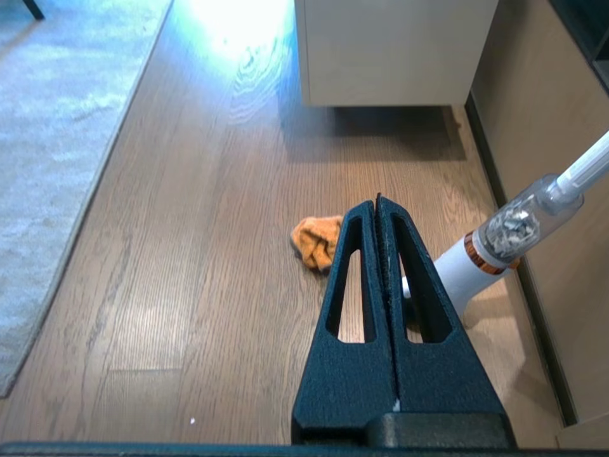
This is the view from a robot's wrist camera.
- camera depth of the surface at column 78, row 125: 108.1 centimetres.
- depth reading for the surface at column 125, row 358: 73.6 centimetres.
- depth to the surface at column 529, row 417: 62.8 centimetres.
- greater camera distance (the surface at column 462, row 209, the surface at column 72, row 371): The surface at column 462, row 209.
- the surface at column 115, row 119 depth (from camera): 109.0 centimetres.
